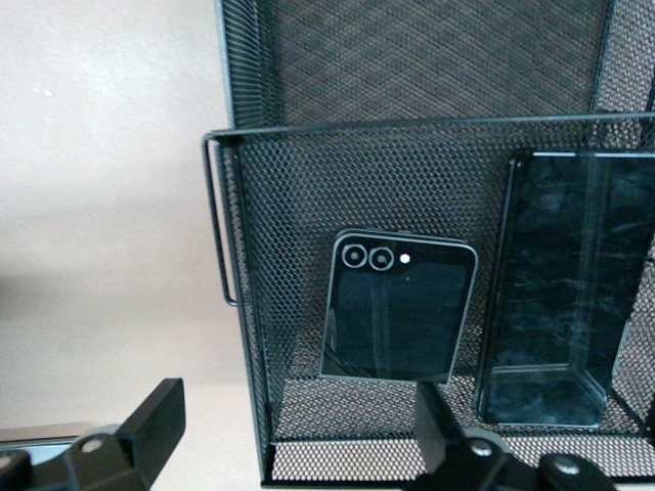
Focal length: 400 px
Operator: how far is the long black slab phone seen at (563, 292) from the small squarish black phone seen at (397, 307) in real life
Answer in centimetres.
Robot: Around 8.4 centimetres.
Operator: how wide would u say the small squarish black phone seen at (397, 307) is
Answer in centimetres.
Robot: Looks like 7.4 centimetres.
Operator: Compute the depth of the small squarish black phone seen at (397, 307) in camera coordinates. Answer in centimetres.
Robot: Somewhere near 21.2 centimetres.
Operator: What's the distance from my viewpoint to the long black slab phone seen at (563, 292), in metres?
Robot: Close to 0.199 metres.
